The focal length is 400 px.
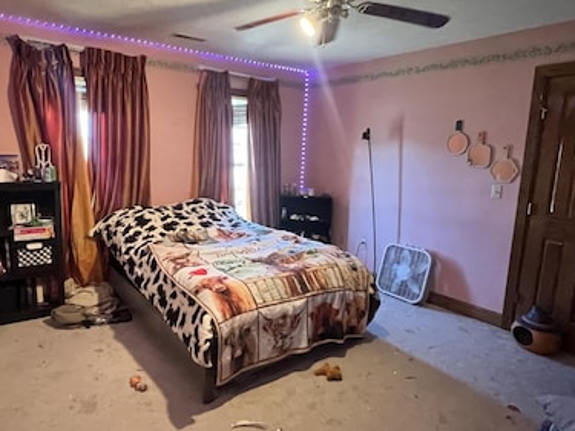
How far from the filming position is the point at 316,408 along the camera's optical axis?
93.3 inches

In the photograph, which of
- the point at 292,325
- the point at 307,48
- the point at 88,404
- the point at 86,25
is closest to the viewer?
the point at 88,404

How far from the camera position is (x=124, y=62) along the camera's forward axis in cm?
367

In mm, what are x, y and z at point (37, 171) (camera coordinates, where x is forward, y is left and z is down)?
(3187, 2115, -373)

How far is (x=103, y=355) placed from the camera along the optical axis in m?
2.74

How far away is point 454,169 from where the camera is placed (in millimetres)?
3927

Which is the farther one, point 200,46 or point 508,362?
point 200,46

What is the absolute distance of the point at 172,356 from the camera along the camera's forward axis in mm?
2721

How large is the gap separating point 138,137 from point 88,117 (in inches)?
19.3

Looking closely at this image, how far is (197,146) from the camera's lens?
14.0 feet

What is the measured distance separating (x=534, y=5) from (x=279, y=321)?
267 centimetres

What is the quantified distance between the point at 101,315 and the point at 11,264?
824mm

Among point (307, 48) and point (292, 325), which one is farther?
point (307, 48)

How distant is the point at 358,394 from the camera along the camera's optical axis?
8.33 feet

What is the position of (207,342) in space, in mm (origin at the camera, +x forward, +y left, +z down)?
(2204, 452, 704)

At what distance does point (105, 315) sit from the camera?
10.7 ft

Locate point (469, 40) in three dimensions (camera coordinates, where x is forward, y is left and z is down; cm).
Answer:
(370, -156, -153)

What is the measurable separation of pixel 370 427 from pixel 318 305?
80 cm

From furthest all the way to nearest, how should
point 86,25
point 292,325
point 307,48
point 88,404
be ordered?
point 307,48 → point 86,25 → point 292,325 → point 88,404

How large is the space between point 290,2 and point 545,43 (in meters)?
2.02

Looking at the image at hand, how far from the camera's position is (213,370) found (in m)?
2.27

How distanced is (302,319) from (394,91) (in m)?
2.76

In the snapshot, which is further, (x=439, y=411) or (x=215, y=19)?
(x=215, y=19)
